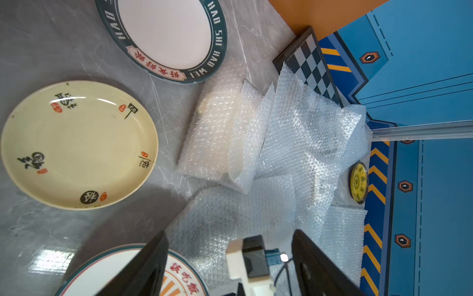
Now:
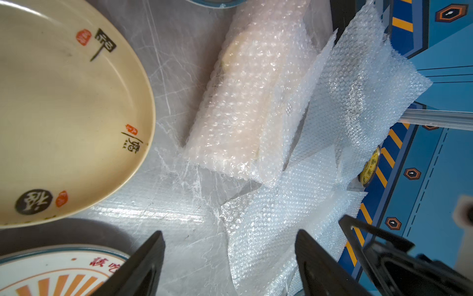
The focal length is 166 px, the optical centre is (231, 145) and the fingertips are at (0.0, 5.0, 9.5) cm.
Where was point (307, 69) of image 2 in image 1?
[257, 108]
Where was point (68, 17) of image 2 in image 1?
[116, 100]
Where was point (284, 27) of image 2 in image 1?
[232, 87]
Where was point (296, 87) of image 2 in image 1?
[251, 120]
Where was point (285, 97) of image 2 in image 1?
[244, 126]
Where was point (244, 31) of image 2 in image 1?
[208, 93]
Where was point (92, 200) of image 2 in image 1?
[120, 196]
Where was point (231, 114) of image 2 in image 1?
[205, 139]
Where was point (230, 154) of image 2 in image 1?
[206, 164]
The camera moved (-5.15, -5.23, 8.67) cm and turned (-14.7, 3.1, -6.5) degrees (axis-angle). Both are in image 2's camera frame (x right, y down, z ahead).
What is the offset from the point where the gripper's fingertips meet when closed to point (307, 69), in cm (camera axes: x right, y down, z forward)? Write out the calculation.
Same point in image 1: (257, 108)
Lens distortion: small
With the camera's turn undone = (257, 108) rotated by (14.7, -3.1, 6.5) degrees = (257, 63)
Parallax in x = 257 − 307 = -50 px
Pixels from centre = 257 − 231 = 26 px
Depth = (focal length × move right − pixels from centre × move ahead) ÷ parallax = (166 × (-5.15) − 26 × 8.67) ÷ (-50) = (-854.9 − 225.42) ÷ (-50) = -1080.32 ÷ (-50) = 21.6 cm
Right of the camera ≈ 10.0 cm
Down from the camera ≈ -9.2 cm
Offset = (right, down, depth) − fingertips = (10.0, -9.2, 21.6) − (0.0, 5.0, 9.5) = (10.0, -14.2, 12.1) cm
Would the fingertips close on that exact spot? no
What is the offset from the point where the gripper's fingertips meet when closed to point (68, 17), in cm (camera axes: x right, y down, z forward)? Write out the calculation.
Same point in image 1: (116, 100)
Lens distortion: small
With the camera's turn undone = (116, 100) rotated by (14.7, -3.1, 6.5) degrees = (96, 30)
Parallax in x = 96 − 68 = 28 px
Pixels from centre = 96 − 231 = -135 px
Depth = (focal length × move right − pixels from centre × move ahead) ÷ parallax = (166 × (-5.15) − (-135) × 8.67) ÷ 28 = (-854.9 − (-1170.45)) ÷ 28 = 315.55 ÷ 28 = 11.3 cm
Right of the camera ≈ -11.1 cm
Down from the camera ≈ -8.2 cm
Offset = (right, down, depth) − fingertips = (-11.1, -8.2, 11.3) − (0.0, 5.0, 9.5) = (-11.1, -13.2, 1.8) cm
Would the fingertips close on that exact spot? no
